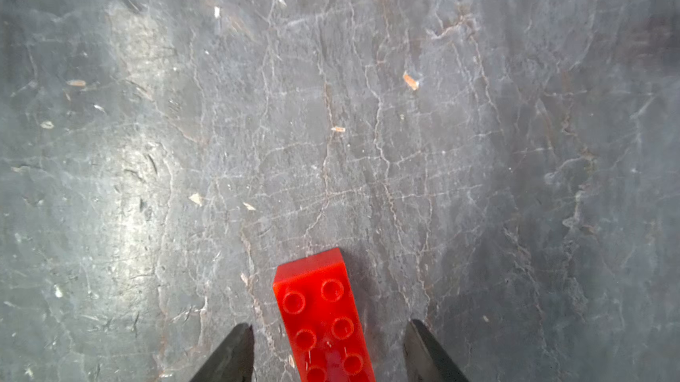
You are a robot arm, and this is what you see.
Along the hand's own axes, what displacement gets it to the red lego brick at <313, 288> in millimetres? Leave out the unit. Use signs: + is right and down and forward.
Answer: -7, -5, +21
